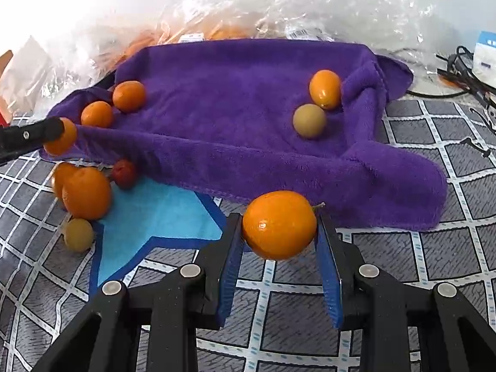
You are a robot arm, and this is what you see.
<question>I want to know how far the orange located at column 280, row 222 is from the camera.
1. 7.0 centimeters
2. 10.2 centimeters</question>
<answer>2.</answer>
<question>how wide the orange located at column 280, row 222 is?
1. 4.5 centimeters
2. 3.1 centimeters</question>
<answer>2.</answer>
<question>For the log: distance between the purple towel located at column 213, row 130 and the small yellowish round fruit located at column 78, row 236?
1. 25.0 centimeters
2. 43.4 centimeters
3. 14.4 centimeters
4. 75.3 centimeters</question>
<answer>3.</answer>
<question>how far away is the small yellowish round fruit located at column 78, row 236 from the camera in this shot
1. 8.3 centimeters
2. 13.5 centimeters
3. 5.1 centimeters</question>
<answer>2.</answer>
